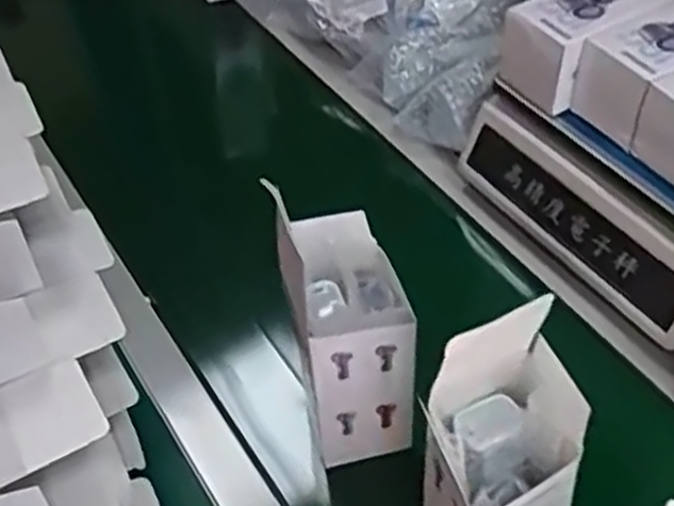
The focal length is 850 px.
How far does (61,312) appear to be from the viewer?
1.921 ft

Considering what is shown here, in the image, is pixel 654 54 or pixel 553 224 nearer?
pixel 654 54

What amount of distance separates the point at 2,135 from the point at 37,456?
0.760 feet

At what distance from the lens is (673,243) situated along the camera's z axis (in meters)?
0.671

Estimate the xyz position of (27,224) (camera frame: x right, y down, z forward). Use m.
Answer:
(-0.232, -0.021, 0.641)

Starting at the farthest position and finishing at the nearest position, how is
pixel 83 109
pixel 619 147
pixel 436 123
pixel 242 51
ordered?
pixel 83 109
pixel 242 51
pixel 436 123
pixel 619 147

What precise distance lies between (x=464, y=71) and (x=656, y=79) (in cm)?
26.2

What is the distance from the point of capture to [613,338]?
0.717 m

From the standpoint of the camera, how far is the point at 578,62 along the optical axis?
703 mm

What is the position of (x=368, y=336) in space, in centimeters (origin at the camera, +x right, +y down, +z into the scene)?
(2.1, 5.3, 54.2)

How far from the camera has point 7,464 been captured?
492mm

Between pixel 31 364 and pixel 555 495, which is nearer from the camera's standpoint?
pixel 555 495

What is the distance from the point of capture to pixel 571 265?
73.7cm

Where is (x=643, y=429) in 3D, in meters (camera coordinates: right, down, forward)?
(0.260, 0.150, 0.711)

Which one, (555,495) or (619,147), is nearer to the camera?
(555,495)

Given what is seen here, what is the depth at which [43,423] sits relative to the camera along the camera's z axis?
515 millimetres

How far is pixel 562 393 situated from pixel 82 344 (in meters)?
0.310

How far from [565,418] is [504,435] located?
0.133ft

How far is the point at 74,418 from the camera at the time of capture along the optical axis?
51.8cm

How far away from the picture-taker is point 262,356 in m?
1.590

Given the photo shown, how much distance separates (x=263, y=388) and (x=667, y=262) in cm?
108.3

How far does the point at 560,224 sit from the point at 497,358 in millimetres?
302

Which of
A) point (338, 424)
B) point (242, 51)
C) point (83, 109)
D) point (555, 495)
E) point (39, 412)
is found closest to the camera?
point (555, 495)
